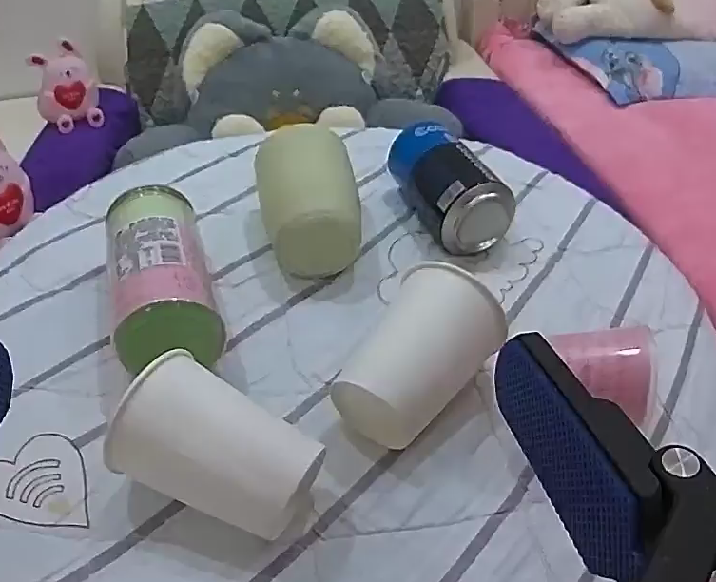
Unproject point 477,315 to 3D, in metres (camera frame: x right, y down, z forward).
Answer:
(0.064, 0.014, 0.310)

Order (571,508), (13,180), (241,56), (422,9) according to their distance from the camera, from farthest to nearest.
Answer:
(422,9), (241,56), (13,180), (571,508)

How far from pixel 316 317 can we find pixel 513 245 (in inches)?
6.67

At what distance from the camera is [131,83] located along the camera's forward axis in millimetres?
1034

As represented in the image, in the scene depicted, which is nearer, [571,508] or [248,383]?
[571,508]

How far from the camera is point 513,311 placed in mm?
392

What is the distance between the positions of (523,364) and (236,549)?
203 millimetres

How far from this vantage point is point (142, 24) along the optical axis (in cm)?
99.4

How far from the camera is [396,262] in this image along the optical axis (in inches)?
16.96

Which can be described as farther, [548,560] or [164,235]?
[164,235]

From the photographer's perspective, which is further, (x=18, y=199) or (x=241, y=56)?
(x=241, y=56)

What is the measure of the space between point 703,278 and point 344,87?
0.673 meters

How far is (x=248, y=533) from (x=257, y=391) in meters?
0.092

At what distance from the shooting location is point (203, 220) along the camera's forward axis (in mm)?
462

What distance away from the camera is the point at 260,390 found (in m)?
0.337

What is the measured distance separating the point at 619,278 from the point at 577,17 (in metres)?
0.904

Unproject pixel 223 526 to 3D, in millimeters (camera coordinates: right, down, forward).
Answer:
(-60, 118, 267)

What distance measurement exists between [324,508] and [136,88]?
0.995 m

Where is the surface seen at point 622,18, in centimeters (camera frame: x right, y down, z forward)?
(58.8, -53.3, 106.2)

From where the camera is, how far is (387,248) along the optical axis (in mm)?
443

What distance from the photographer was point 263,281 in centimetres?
41.3

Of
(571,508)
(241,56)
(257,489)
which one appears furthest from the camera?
(241,56)

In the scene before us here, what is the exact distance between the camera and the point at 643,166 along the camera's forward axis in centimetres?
83.5
